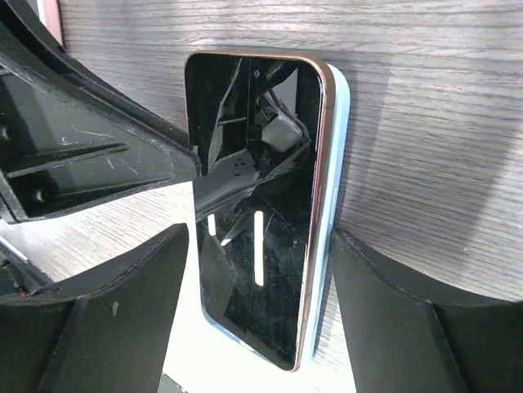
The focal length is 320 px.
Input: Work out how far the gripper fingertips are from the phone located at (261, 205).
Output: 0.015 m
